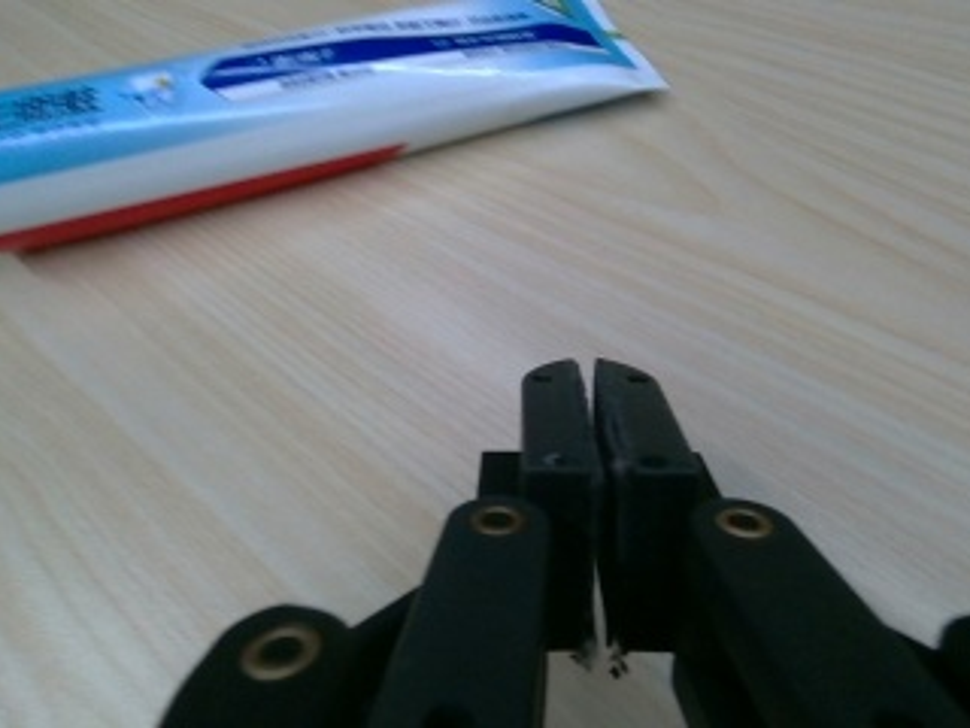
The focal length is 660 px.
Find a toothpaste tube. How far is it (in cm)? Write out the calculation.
Pixel: (53, 162)
Endpoints: (248, 44), (276, 190)
Size in the image = sqrt((276 - 248)^2 + (190 - 44)^2) = 149 px
True size ≈ 3.7 cm
Distance = focal length * true size / size in the image = 660 * 3.7 / 149 = 16.4 cm
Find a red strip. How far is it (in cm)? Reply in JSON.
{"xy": [122, 219], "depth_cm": 17.1}
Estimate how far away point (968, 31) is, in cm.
19.9
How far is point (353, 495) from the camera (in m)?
0.134
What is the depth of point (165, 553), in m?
0.130
